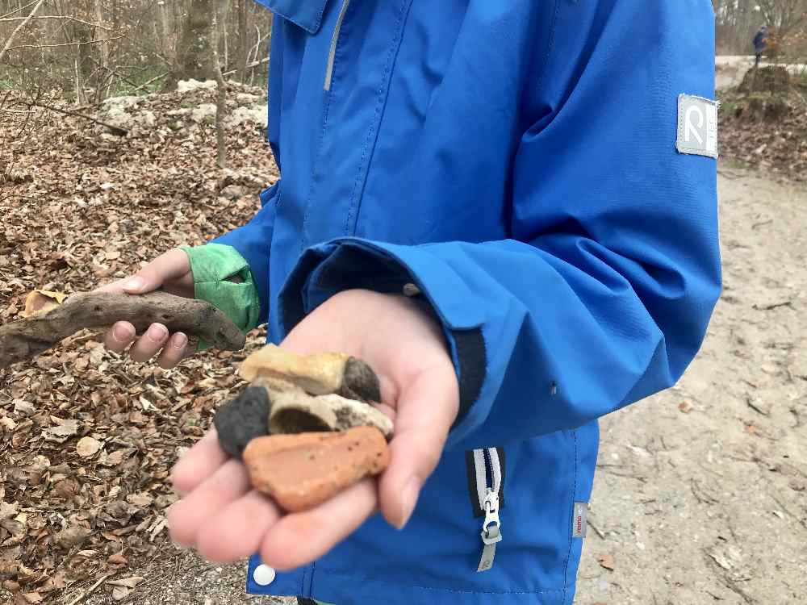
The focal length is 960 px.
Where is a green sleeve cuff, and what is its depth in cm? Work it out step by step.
Pixel: (224, 284)
Edges: (201, 246), (252, 328)
Apparent span = sqrt((252 - 201)^2 + (328 - 246)^2) = 97 px
Actual span: about 7.4 cm
Distance from the camera = focal length * actual span / apparent span = 960 * 7.4 / 97 = 73.2 cm
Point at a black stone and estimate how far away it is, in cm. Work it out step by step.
Pixel: (243, 420)
Edges: (223, 449), (263, 388)
Apparent span = sqrt((263 - 223)^2 + (449 - 388)^2) = 73 px
Actual span: about 3.5 cm
Distance from the camera = focal length * actual span / apparent span = 960 * 3.5 / 73 = 46.0 cm
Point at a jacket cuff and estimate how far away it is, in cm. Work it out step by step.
Pixel: (394, 280)
Edges: (302, 256), (484, 341)
Apparent span = sqrt((484 - 302)^2 + (341 - 256)^2) = 201 px
Actual span: about 9.8 cm
Distance from the camera = focal length * actual span / apparent span = 960 * 9.8 / 201 = 46.8 cm
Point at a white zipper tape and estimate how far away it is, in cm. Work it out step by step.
Pixel: (488, 502)
Edges: (488, 448), (488, 569)
Apparent span = 569 - 448 = 121 px
Actual span: about 7.5 cm
Distance from the camera = focal length * actual span / apparent span = 960 * 7.5 / 121 = 59.5 cm
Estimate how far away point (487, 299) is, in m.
0.449
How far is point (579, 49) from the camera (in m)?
0.520
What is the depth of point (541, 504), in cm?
62.1
